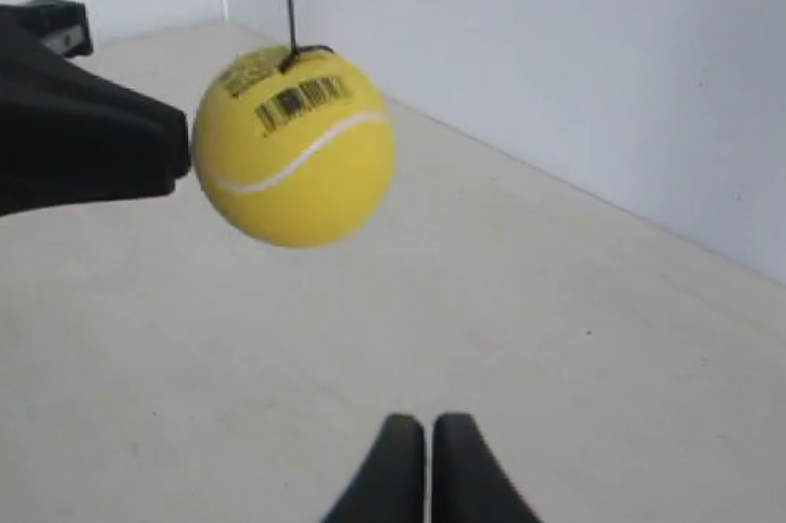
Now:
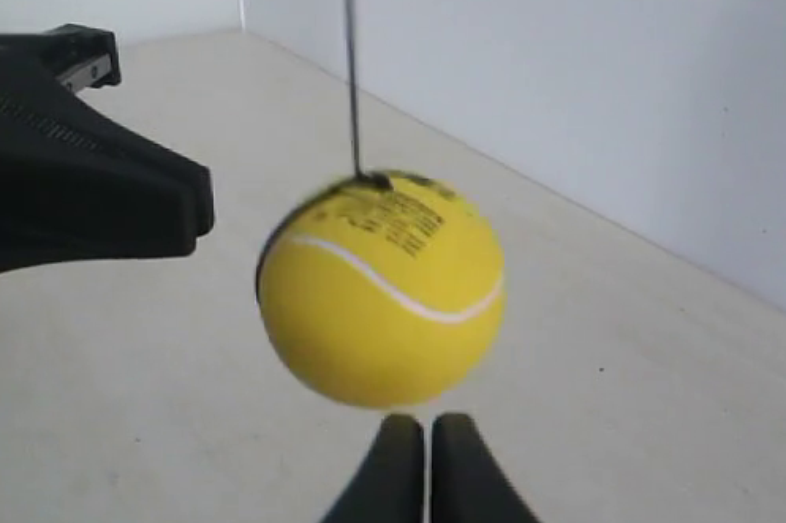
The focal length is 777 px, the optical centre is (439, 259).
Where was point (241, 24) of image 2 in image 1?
[224, 15]
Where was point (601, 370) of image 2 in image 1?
[590, 334]
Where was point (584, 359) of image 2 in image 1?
[574, 325]
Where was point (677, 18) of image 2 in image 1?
out of view
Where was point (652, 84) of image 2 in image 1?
[630, 62]
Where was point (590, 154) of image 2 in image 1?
[573, 131]
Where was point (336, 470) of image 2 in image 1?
[345, 434]
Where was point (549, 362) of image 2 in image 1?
[541, 329]
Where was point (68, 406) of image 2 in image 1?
[86, 385]
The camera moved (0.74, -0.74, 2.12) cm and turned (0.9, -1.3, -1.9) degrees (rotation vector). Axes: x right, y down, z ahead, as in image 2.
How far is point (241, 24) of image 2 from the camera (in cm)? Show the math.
Same point in image 1: (224, 15)
Lens distortion: small
Corrected for the turn = (224, 15) rotated by (-0.9, 1.3, 1.9) degrees = (252, 23)
Shift in x = 252 - 241 = 11 px
Pixels from centre = 252 - 439 = -187 px
Depth = (focal length * move right - pixels from centre * move ahead) / shift = (777 * 0.74 - (-187) * 2.12) / 11 = (574.98 - (-396.44)) / 11 = 971.42 / 11 = 88.3 cm
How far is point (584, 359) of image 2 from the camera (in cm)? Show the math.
Same point in image 1: (574, 325)
Lens distortion: small
Corrected for the turn = (574, 325) rotated by (-0.9, 1.3, 1.9) degrees = (590, 342)
Shift in y = 342 - 359 = -17 px
Pixels from centre = 342 - 259 = 83 px
Depth = (focal length * move down - pixels from centre * move ahead) / shift = (777 * (-0.74) - 83 * 2.12) / (-17) = (-574.98 - 175.96) / (-17) = -750.94 / (-17) = 44.2 cm
